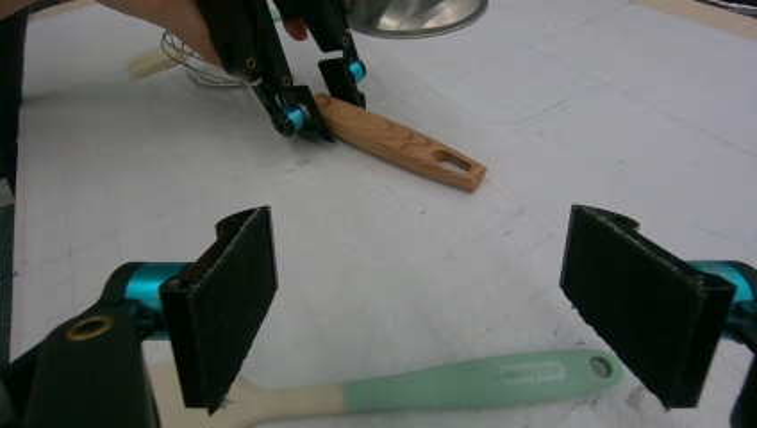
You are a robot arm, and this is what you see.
required jaw opening for the spatula handle located at column 357, row 127: 2.1 cm
camera range to the spatula handle located at column 357, row 127: 23.2 cm
est. length of the spatula handle located at column 357, row 127: 10.7 cm
